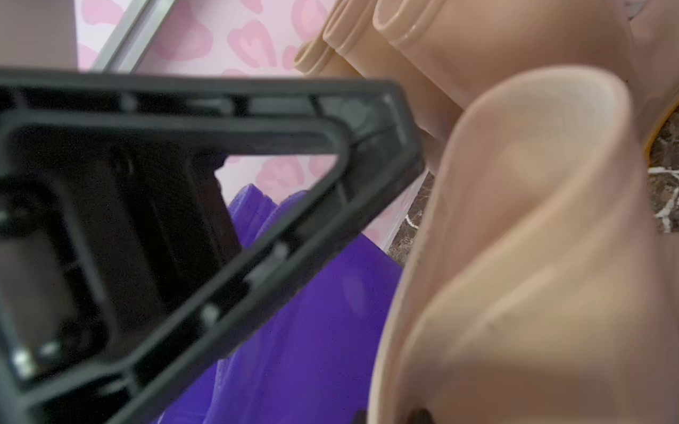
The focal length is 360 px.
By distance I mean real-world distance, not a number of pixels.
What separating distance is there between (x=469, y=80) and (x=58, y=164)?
0.205 meters

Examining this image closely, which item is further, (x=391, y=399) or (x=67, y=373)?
(x=391, y=399)

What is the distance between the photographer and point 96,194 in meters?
0.074

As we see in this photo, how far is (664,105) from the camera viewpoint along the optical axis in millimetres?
290

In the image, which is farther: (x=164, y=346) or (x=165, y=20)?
(x=165, y=20)

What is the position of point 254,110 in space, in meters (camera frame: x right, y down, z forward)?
(-0.014, -0.016, 0.066)

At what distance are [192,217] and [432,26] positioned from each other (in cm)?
15.9

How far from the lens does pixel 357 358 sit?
0.176 metres

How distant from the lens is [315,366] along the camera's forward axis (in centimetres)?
16.4

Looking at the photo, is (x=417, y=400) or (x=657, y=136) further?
(x=657, y=136)

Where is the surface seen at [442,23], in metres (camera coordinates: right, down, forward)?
(0.057, -0.095, 0.192)

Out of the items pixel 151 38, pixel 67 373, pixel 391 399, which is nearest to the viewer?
pixel 67 373

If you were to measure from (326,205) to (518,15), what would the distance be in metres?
0.201

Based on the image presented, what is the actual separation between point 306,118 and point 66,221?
45 millimetres

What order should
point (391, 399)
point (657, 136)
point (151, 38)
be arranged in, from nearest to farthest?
point (391, 399) < point (657, 136) < point (151, 38)

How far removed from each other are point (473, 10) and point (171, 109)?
0.184 metres

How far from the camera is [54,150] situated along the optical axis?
0.069 meters

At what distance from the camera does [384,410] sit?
0.079 metres

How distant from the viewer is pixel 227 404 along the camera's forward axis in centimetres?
14.7

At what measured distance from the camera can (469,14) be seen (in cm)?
19.2

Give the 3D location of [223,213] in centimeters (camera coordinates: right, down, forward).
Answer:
(-3.2, 0.1, 10.8)

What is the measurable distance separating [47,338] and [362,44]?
0.847 ft

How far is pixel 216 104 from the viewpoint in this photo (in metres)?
0.066
